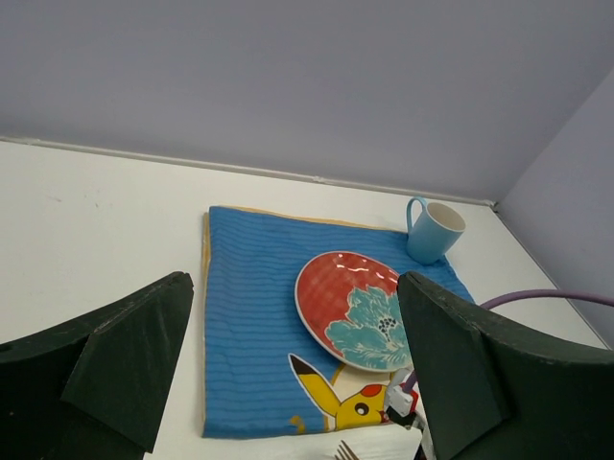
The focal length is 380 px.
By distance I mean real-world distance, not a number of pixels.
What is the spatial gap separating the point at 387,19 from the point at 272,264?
0.458 m

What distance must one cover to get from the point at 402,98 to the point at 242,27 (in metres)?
0.336

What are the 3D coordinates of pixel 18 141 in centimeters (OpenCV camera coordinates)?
(-49.1, -15.9, 62.6)

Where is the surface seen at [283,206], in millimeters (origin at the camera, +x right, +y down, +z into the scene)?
(-50, -55, 714)

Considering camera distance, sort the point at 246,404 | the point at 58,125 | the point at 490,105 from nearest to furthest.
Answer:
the point at 246,404 < the point at 58,125 < the point at 490,105

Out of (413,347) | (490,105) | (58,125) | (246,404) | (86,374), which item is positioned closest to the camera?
(86,374)

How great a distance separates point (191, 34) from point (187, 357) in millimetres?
487

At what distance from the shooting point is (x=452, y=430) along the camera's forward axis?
0.098 m

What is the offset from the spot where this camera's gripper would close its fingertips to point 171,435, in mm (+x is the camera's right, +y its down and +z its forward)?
(-135, 188, 229)

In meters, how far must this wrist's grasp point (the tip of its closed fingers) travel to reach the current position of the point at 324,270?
0.453

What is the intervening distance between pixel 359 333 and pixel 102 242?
386 millimetres

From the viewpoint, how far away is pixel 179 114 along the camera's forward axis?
26.67 inches

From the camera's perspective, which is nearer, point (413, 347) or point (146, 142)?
point (413, 347)

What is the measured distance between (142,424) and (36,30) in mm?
662

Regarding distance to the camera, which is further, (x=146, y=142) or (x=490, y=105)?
(x=490, y=105)

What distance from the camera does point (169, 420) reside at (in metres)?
0.388

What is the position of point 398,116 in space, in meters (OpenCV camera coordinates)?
(0.184, -0.247, 0.777)

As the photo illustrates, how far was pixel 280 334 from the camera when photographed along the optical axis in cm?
50.4

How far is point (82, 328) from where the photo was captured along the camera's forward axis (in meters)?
0.088

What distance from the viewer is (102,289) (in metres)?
0.470

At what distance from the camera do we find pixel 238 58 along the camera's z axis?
63.0 cm

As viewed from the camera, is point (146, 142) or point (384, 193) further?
point (384, 193)

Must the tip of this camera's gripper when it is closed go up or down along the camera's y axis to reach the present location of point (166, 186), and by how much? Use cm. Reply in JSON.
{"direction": "up", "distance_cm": 10.2}

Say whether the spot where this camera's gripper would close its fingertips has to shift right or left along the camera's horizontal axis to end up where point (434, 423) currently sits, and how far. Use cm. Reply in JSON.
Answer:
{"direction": "right", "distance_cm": 4.3}

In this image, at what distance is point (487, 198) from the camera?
1020 mm

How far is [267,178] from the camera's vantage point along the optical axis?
30.12 inches

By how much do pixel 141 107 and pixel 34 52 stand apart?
0.161 meters
